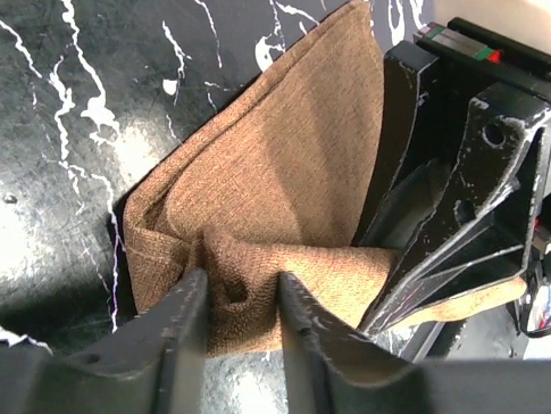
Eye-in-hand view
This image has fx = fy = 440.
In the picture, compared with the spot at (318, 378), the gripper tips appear higher.
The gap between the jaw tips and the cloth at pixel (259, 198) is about 51 mm.
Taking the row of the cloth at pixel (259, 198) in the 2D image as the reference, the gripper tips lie below it.
